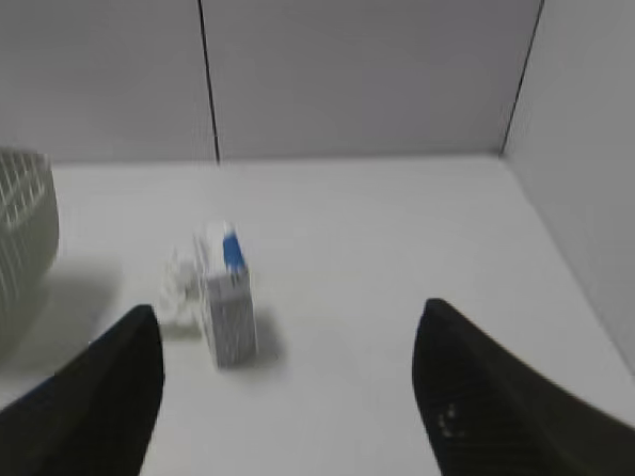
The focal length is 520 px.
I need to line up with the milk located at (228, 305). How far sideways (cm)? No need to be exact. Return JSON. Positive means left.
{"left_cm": 4}
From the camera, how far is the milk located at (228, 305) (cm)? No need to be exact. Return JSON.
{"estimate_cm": 41}
